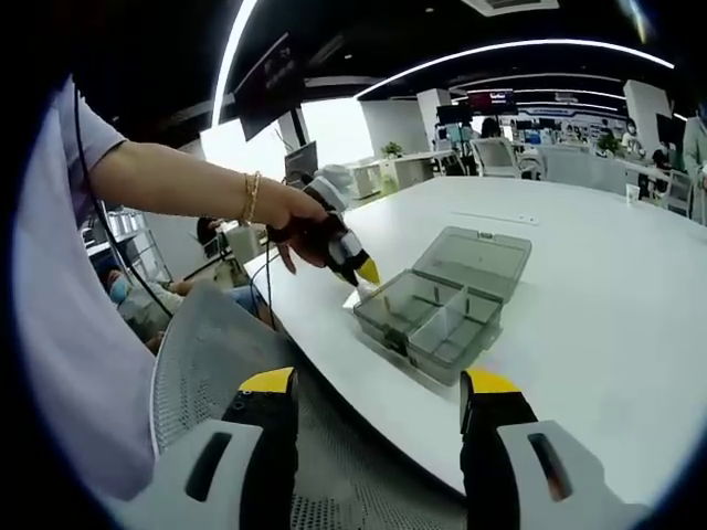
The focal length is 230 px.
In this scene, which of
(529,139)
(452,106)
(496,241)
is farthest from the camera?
(529,139)

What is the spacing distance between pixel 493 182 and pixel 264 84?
1182 millimetres

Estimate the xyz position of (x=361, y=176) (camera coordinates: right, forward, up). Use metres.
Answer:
(-0.200, 4.673, 1.993)

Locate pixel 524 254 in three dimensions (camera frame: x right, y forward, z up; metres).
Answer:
(0.225, 0.289, 0.022)

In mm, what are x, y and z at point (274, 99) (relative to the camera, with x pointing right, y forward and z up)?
(-413, 734, 726)

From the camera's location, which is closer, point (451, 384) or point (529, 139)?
point (451, 384)

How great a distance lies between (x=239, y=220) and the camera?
24.3 cm

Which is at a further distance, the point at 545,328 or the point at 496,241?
the point at 496,241

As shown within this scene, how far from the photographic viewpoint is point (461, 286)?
0.976 ft

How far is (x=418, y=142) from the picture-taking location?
5.81m

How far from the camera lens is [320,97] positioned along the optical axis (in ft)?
13.77

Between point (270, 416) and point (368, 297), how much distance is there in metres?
0.26

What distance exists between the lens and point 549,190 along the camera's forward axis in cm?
72.7

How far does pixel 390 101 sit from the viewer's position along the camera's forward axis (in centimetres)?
508.8

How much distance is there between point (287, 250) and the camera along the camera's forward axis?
33.9 cm

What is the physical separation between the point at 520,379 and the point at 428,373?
108mm

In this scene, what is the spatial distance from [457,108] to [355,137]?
270.1cm

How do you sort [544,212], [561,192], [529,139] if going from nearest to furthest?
[544,212], [561,192], [529,139]

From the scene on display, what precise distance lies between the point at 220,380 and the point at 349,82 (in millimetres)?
5620

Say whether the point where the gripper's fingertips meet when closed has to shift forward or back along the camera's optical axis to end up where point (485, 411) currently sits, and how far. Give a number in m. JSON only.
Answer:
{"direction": "back", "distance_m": 0.060}

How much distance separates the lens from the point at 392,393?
23.2 cm

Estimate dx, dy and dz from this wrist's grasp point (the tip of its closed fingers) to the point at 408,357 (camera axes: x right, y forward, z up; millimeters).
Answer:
(32, 128, -47)

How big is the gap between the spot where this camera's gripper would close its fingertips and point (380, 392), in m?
0.14

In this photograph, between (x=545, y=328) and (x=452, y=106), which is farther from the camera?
(x=452, y=106)

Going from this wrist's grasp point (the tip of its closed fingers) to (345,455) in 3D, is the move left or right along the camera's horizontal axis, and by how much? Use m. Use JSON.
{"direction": "left", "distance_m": 0.037}

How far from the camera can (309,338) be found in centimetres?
34.7

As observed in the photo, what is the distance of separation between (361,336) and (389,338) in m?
0.07
